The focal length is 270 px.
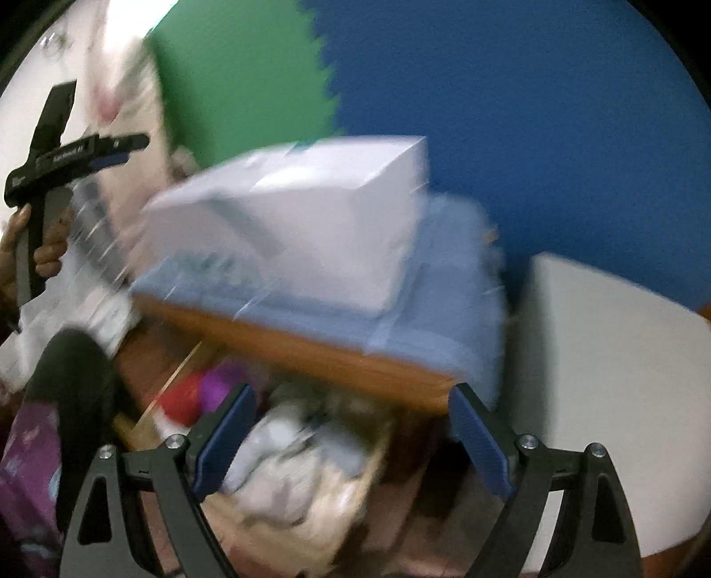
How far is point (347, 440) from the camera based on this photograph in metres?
0.318

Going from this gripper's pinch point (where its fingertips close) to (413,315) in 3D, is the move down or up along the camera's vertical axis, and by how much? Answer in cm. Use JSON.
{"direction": "up", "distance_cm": 3.0}

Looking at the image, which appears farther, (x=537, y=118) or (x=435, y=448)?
(x=435, y=448)

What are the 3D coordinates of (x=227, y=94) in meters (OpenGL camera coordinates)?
(-0.333, 0.577, -0.517)

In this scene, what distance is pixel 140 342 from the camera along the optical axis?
3.120ft

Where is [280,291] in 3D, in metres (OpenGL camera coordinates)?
(-0.066, 0.015, -0.255)

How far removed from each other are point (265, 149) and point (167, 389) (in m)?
0.599

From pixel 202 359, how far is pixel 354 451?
318 millimetres

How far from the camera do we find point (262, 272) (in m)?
0.245

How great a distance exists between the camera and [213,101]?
54.7 cm

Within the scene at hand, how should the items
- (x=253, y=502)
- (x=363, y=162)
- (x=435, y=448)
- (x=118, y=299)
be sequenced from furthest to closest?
(x=118, y=299), (x=435, y=448), (x=363, y=162), (x=253, y=502)

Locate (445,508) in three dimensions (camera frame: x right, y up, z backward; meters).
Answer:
(0.209, -0.445, -0.453)

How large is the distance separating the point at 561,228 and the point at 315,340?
0.498m

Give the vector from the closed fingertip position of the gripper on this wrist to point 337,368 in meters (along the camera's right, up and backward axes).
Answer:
(-0.011, -0.011, -0.077)

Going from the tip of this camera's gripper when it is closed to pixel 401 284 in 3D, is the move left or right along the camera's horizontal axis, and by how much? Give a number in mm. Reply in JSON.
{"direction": "right", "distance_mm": 47}

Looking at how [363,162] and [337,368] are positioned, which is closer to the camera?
[337,368]

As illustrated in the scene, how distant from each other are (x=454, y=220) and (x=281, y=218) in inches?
10.57

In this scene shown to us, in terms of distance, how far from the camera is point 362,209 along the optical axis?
174 mm

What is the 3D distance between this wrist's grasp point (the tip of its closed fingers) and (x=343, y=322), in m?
0.092

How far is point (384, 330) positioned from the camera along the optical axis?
206 millimetres

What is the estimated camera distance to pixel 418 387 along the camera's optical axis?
0.185 meters

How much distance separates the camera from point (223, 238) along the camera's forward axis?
23.2cm

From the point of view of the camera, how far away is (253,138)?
1.941ft

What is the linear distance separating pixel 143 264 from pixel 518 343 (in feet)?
3.277

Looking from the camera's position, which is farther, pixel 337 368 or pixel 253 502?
pixel 253 502

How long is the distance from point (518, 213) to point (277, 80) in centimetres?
59.8

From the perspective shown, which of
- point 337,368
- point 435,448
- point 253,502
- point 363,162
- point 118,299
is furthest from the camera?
point 118,299
